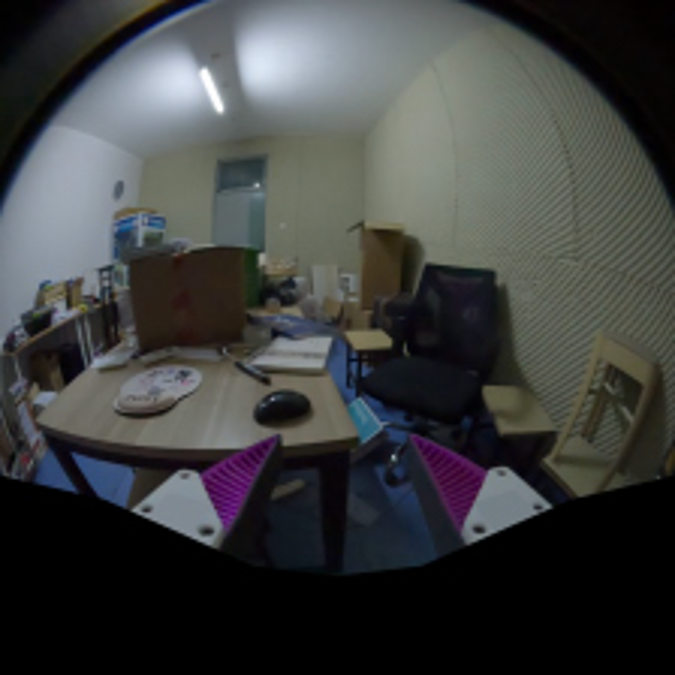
Given 0.47 m, is the spot at 450,387 nearer the camera than that? Return a boolean.

false

Which lies at a shorter distance from the camera: the spot at 146,311 or the spot at 339,188? Tell me briefly.

Looks like the spot at 146,311.

Range to the spot at 414,272? Round it. Tell me briefly.

About 2.5 m.

Which is at a greater distance from the camera, the spot at 369,345 or the spot at 474,420? Tell me briefly.

The spot at 369,345 is farther.

How far away from the viewer does the spot at 429,143 sit? Round it. Tell me briefly.

The spot at 429,143 sits about 1.8 m away.

